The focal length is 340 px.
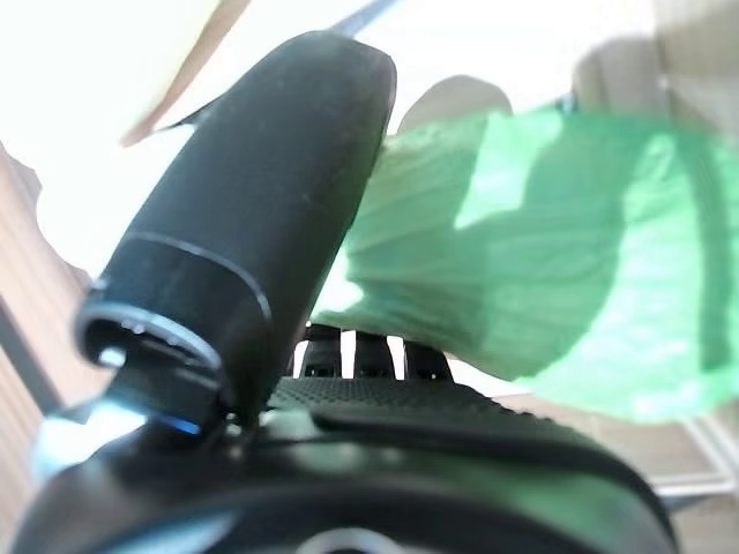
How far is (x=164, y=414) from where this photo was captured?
0.049 m

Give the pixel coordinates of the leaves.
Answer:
(519,264)

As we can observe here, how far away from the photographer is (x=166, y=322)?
4.7 centimetres
